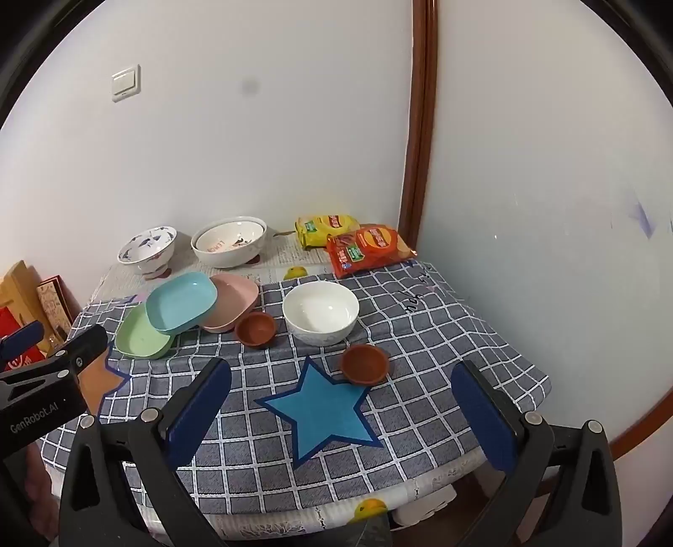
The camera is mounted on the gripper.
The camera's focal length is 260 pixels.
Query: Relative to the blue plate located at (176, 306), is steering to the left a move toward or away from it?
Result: Toward.
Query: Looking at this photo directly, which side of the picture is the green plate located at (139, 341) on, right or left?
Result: Left.
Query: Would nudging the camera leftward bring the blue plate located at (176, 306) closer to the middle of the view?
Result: Yes.
